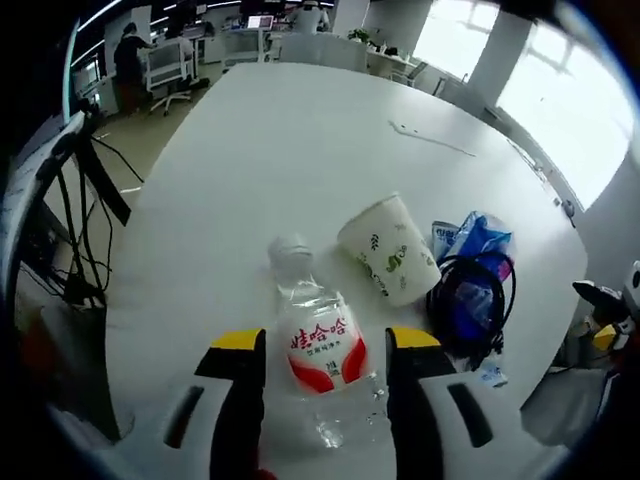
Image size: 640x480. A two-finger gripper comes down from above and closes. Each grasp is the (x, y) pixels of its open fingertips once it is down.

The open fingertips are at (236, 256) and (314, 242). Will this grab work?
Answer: No

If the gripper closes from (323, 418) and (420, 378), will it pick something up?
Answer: No

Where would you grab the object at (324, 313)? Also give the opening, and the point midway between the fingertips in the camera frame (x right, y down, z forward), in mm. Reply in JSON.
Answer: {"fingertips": [[261, 321], [348, 298]], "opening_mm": 68, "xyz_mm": [-14, 53, 146]}

